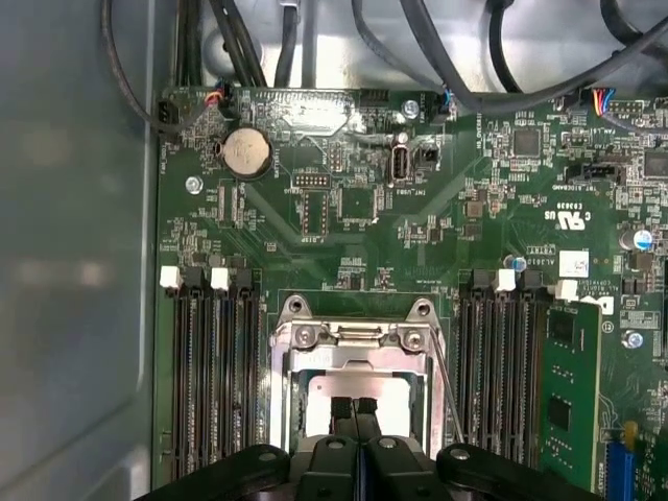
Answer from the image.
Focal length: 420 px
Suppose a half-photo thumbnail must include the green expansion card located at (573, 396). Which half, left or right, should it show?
Right

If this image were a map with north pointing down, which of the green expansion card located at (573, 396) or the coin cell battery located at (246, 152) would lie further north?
The green expansion card

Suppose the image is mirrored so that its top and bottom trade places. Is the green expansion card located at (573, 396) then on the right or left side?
Right

